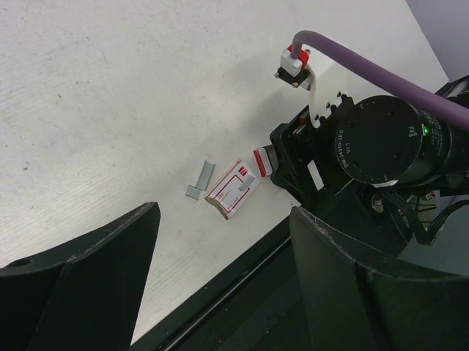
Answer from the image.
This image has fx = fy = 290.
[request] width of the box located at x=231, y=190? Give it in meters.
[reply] 0.042 m
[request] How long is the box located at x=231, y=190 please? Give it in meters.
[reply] 0.064 m
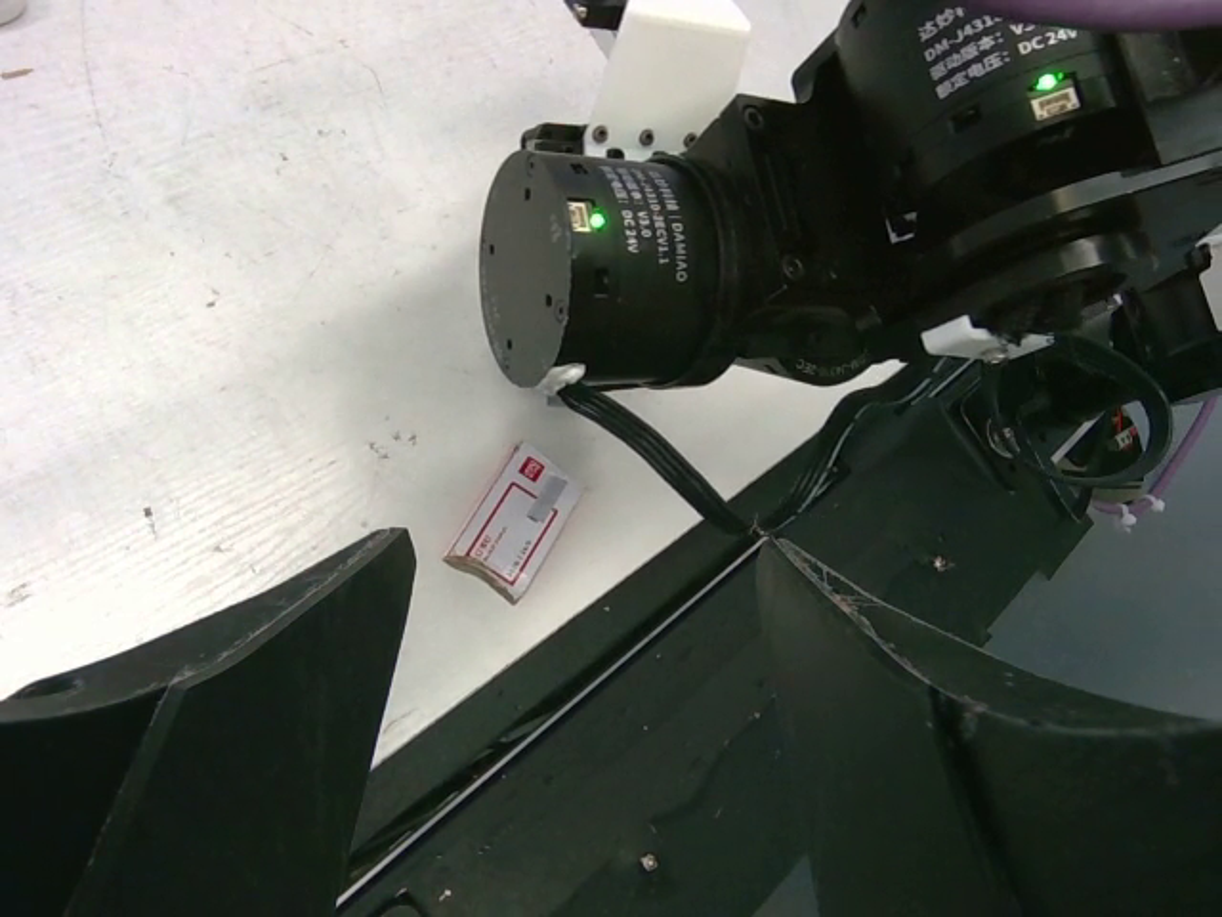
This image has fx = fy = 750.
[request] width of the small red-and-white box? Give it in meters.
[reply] 0.039 m
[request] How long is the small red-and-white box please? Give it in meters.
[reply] 0.064 m
